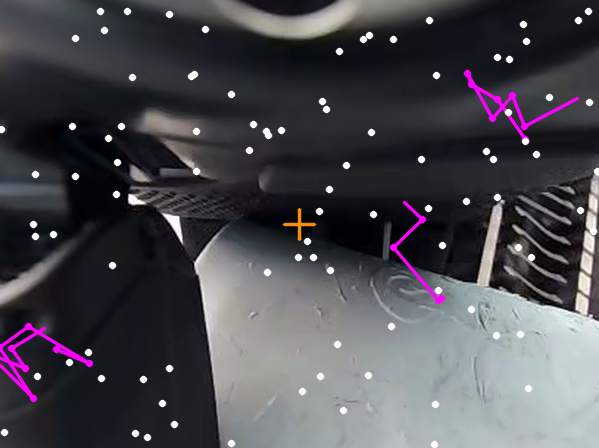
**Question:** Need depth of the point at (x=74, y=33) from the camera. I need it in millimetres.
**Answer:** 51 mm

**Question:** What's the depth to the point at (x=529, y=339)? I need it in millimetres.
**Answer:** 88 mm

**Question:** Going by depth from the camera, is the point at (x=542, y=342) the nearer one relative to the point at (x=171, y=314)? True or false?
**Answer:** false

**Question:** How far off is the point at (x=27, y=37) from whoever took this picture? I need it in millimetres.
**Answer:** 50 mm

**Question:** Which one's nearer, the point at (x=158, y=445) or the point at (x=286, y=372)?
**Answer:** the point at (x=158, y=445)

